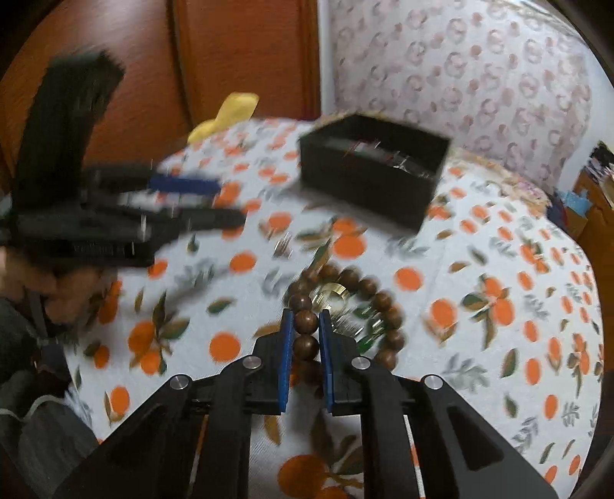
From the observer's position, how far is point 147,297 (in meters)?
0.158

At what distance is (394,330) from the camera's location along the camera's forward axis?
0.417 feet

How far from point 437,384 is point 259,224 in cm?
18.2

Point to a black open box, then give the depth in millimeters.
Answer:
(372, 173), 177 millimeters

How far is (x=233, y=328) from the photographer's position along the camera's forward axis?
14.3 cm

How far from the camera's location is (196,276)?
17.0 cm

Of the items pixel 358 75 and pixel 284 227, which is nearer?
pixel 284 227

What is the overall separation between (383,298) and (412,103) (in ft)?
6.879

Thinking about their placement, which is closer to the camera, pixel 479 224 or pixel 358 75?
pixel 479 224

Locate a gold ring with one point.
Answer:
(332, 292)

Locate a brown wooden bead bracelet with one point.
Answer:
(378, 303)

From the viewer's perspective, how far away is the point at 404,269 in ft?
0.545

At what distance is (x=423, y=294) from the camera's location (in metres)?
0.151

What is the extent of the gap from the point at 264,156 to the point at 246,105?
1.285 ft

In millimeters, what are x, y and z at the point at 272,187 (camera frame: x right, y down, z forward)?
(-35, -76, 243)

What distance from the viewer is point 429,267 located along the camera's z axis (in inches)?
6.55

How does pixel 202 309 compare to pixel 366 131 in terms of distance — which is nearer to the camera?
pixel 202 309

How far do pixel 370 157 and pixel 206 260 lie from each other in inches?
6.10

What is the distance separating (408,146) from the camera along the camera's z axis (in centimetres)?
24.7

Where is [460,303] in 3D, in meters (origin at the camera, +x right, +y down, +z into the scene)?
(0.112, 0.032, 0.144)
